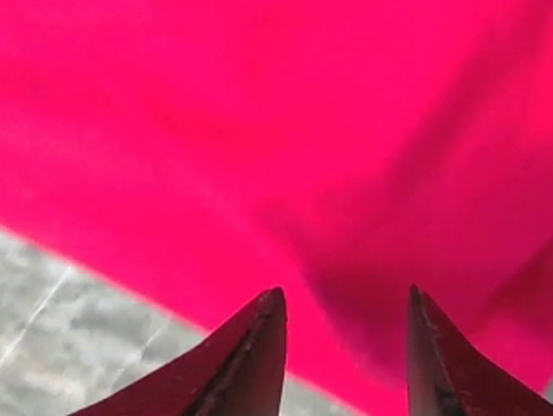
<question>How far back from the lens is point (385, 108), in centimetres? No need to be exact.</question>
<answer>about 16 centimetres</answer>
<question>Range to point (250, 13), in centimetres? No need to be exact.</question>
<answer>about 17 centimetres</answer>
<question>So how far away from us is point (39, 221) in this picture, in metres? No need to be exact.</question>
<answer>about 0.22 metres</answer>
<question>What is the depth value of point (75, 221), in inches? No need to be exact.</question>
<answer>about 8 inches</answer>
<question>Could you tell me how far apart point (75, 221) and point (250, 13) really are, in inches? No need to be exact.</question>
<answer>about 3 inches</answer>
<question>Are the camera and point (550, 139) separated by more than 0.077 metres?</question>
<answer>yes</answer>
